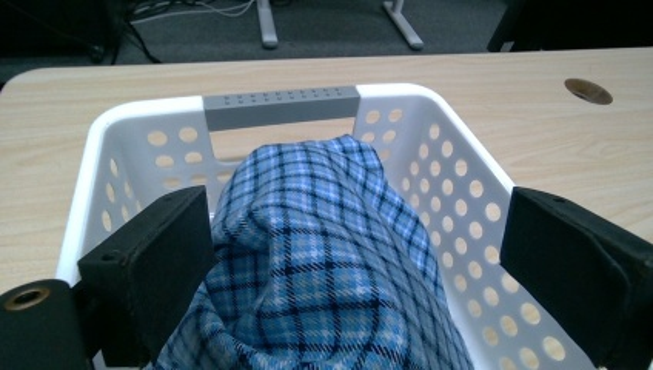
> camera-relative depth of the grey handle versus the cloth at (322, 255): farther or closer?
Farther
> Which is it in the photo: is the cloth at (322, 255) up or down from the grey handle?
Down
> Would a finger opening of 3 cm be too small for the grey handle? Write 1 for yes and 0 for no.
0
